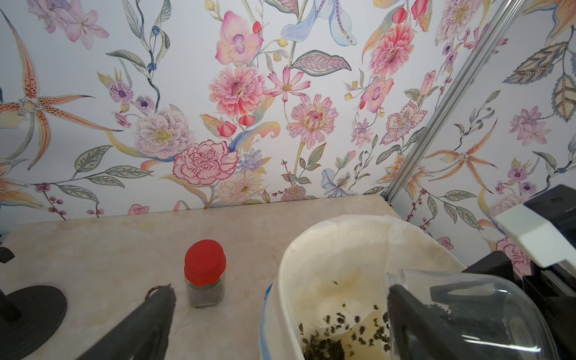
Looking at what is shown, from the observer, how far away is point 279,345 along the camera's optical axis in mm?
183

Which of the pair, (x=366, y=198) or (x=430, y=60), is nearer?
(x=430, y=60)

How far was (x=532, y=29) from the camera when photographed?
57.3 centimetres

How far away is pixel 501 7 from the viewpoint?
59.9 cm

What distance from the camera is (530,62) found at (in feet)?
1.894

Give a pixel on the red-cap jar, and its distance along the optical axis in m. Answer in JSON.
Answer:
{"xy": [204, 272], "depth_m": 0.362}

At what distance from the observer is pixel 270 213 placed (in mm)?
686

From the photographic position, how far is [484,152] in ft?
2.207

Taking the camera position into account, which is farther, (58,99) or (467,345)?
(58,99)

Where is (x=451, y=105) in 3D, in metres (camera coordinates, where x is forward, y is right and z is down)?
(0.730, 0.541, -0.231)

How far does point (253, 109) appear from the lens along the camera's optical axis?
513mm

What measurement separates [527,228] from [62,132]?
65.2 cm

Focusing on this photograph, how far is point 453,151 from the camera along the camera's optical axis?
747 millimetres

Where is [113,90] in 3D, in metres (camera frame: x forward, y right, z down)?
(0.394, -0.327, -0.157)

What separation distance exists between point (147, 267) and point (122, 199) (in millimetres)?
175

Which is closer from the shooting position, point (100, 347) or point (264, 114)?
point (100, 347)

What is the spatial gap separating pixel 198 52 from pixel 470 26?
727 mm

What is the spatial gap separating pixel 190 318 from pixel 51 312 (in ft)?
0.734
